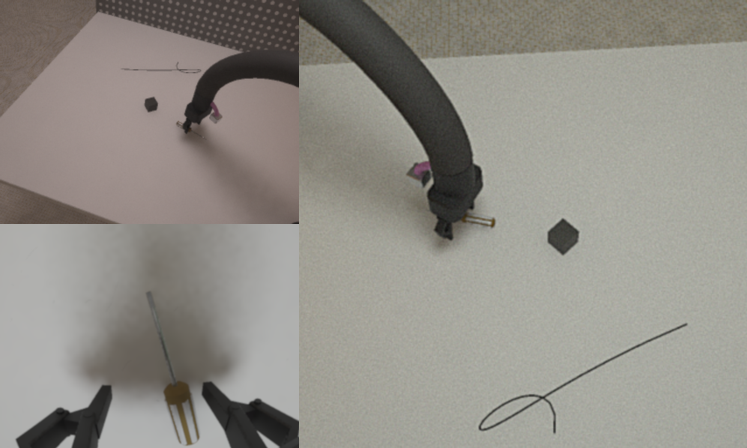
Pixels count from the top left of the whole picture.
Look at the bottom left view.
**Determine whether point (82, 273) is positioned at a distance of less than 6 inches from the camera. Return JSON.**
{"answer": true}

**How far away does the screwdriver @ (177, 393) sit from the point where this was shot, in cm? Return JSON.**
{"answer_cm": 10.5}

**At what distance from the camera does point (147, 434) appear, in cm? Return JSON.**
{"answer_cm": 13.2}

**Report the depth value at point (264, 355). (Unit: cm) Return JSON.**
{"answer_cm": 12.3}

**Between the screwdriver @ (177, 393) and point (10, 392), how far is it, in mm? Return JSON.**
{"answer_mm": 161}

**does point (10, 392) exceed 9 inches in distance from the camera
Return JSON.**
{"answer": false}

